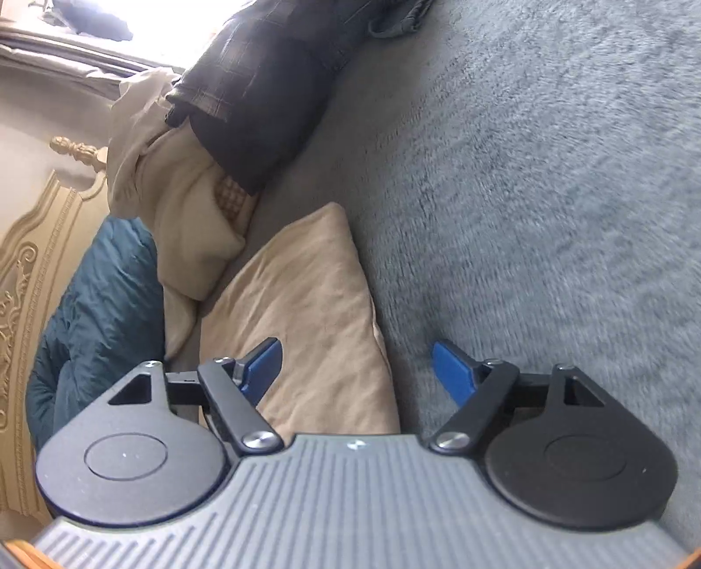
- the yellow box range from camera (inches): Not in frame
- sensor-to-surface at column 133, row 206 distance (inches): 14.9
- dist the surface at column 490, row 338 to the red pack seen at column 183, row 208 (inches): Can't see any red pack
